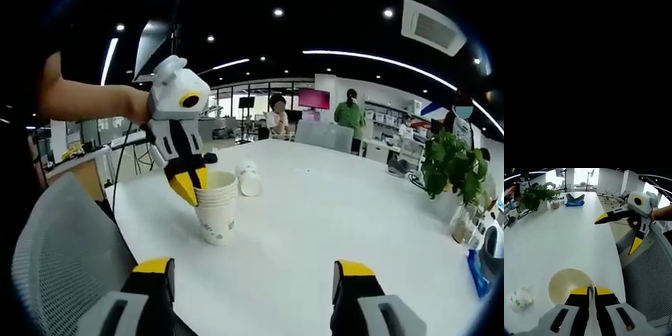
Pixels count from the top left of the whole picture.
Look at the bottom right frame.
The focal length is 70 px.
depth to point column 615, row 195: 2854 mm
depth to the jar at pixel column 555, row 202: 507 mm
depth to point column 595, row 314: 149 mm
